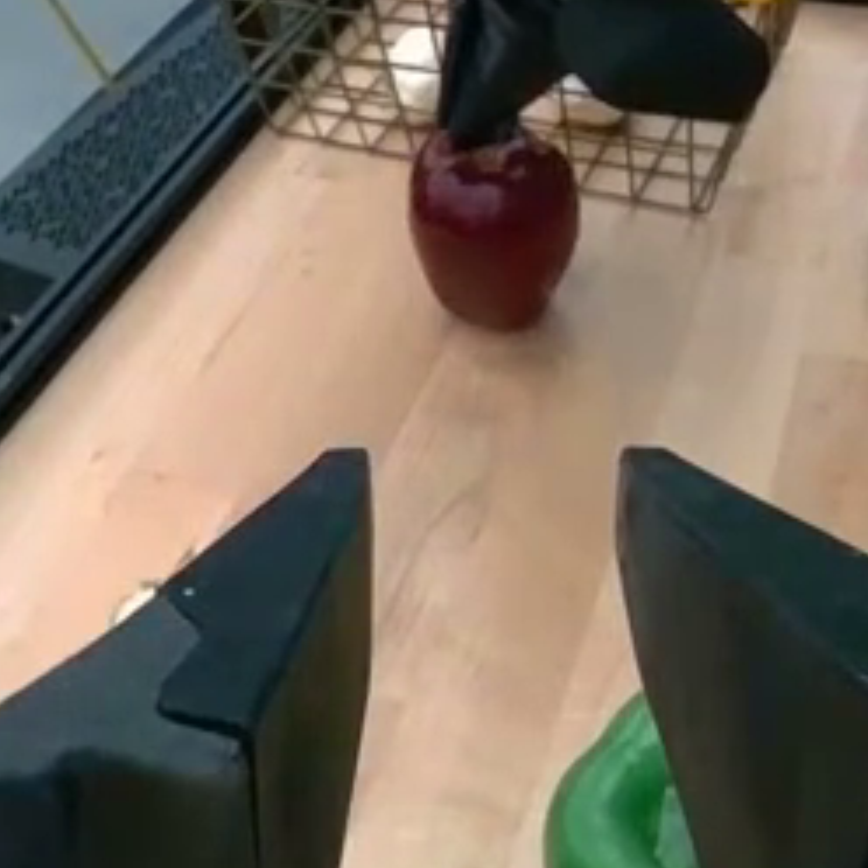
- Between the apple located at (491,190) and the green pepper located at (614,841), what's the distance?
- 0.248 meters
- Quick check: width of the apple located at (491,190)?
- 0.065 meters
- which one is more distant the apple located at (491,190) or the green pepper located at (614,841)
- The apple
